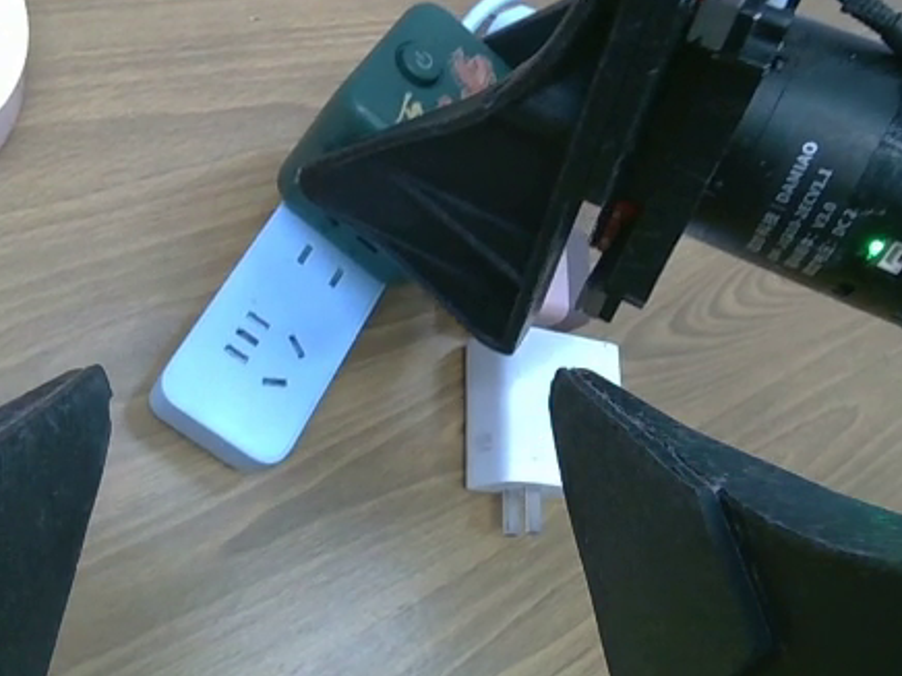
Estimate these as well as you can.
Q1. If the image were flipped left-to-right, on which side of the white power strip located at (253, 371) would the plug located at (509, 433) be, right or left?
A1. left

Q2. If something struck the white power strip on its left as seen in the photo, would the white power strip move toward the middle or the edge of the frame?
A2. the middle

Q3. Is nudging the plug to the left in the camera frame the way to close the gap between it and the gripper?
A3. yes

